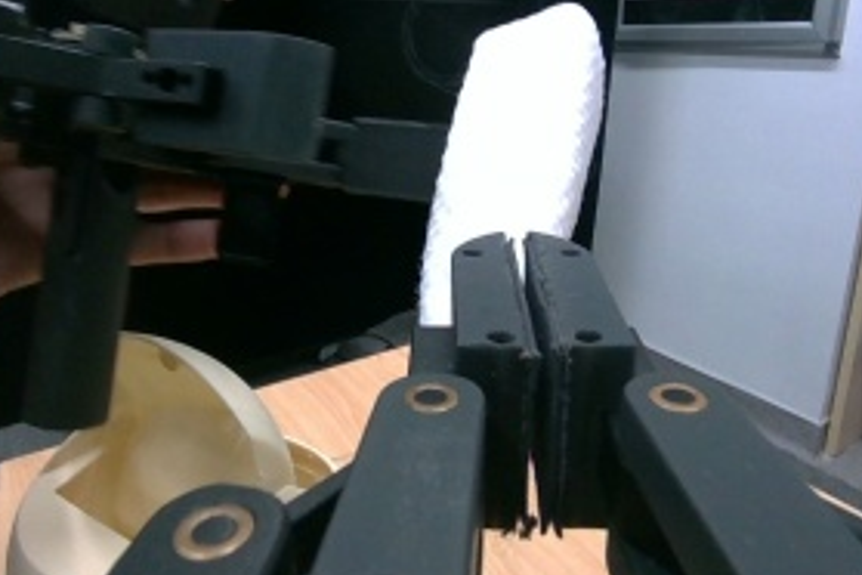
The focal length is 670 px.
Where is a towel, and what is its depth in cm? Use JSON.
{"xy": [517, 140], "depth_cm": 13.9}
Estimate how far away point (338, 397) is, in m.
0.639
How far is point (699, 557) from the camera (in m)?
0.054
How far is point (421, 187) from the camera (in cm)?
21.0
